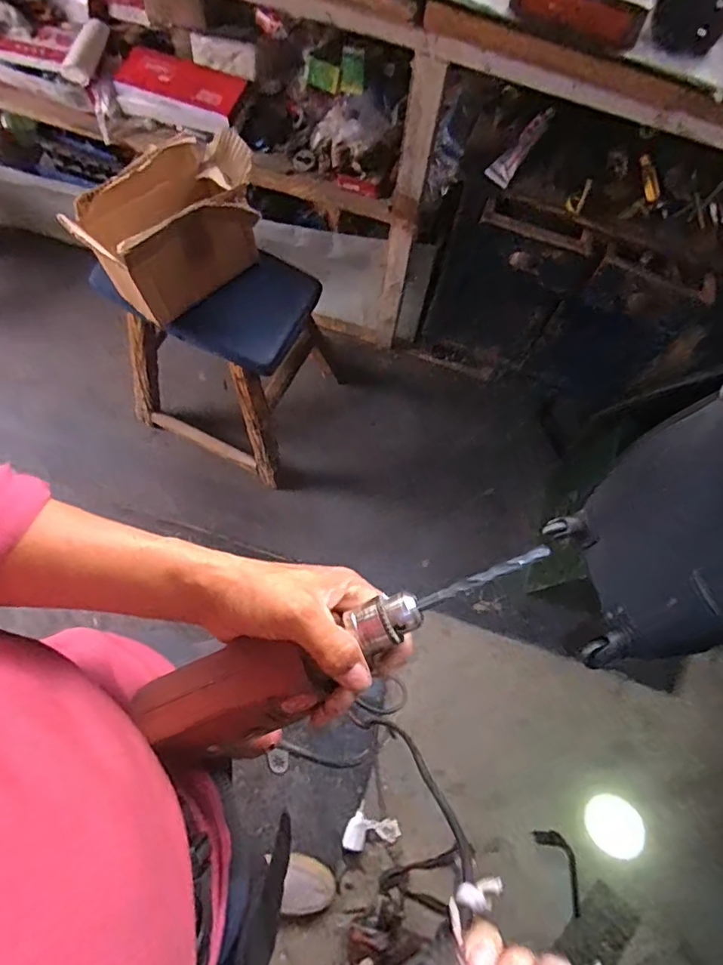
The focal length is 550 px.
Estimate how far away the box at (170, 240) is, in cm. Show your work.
Endpoints: (97, 260), (251, 152)
Real size ≈ 26.6 cm
Apparent size = √((251 - 97)² + (260 - 152)²) = 188 px
Depth = focal length · real size / apparent size = 550 · 26.6 / 188 = 77.8 cm
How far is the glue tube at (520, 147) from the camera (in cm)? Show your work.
Endpoints: (555, 109), (489, 180)
Real size ≈ 14.7 cm
Apparent size = √((555 - 489)² + (180 - 109)²) = 97 px
Depth = focal length · real size / apparent size = 550 · 14.7 / 97 = 83.4 cm
